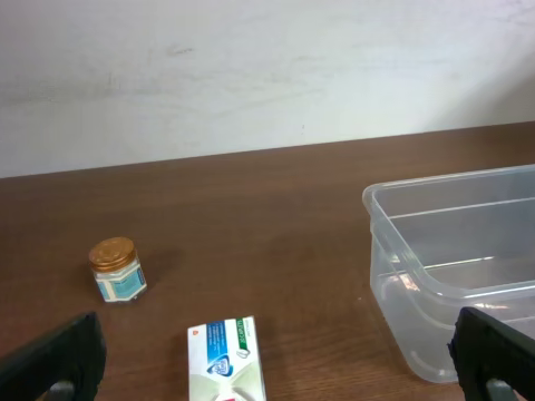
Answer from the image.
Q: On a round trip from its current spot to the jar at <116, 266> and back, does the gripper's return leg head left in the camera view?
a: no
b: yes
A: a
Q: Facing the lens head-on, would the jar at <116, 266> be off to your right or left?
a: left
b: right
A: b
